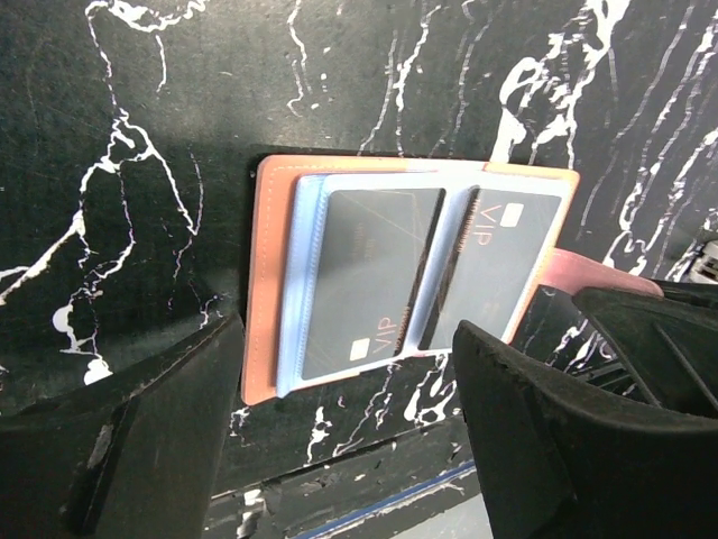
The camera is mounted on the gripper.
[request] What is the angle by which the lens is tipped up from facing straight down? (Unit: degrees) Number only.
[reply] 44
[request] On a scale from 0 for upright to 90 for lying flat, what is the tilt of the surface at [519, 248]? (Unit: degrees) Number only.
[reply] 83
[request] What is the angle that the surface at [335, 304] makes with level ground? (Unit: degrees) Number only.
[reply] 3
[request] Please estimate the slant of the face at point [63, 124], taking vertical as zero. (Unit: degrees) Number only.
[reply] 90
